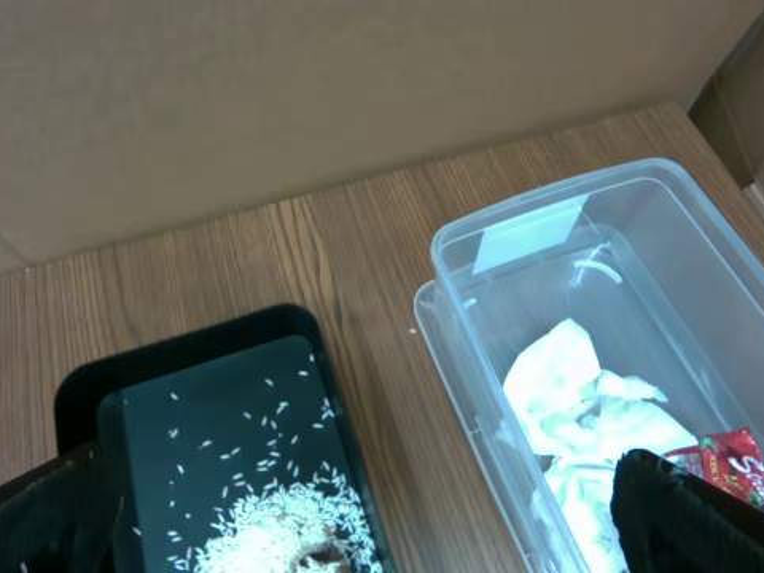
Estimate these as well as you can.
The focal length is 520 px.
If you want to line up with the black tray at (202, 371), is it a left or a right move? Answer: Left.
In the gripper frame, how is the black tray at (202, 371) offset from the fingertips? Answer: 130 mm left, 162 mm down, 259 mm forward.
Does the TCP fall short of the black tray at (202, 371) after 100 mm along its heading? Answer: Yes.
